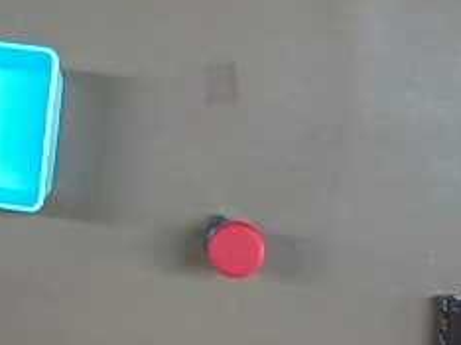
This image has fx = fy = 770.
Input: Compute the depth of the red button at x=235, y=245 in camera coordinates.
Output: Roughly 52 centimetres.
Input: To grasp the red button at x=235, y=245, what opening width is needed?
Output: Roughly 4 centimetres.
